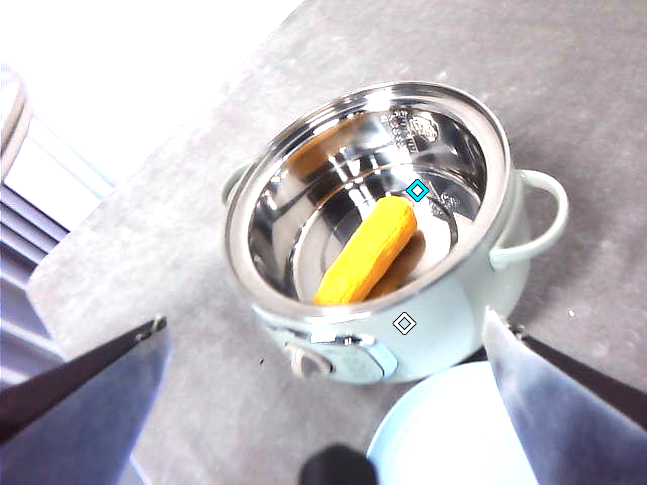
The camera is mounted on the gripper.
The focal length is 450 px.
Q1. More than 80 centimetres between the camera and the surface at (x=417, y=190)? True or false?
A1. False

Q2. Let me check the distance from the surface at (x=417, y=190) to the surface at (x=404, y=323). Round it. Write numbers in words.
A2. Nineteen centimetres

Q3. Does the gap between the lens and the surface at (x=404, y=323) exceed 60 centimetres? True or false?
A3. False

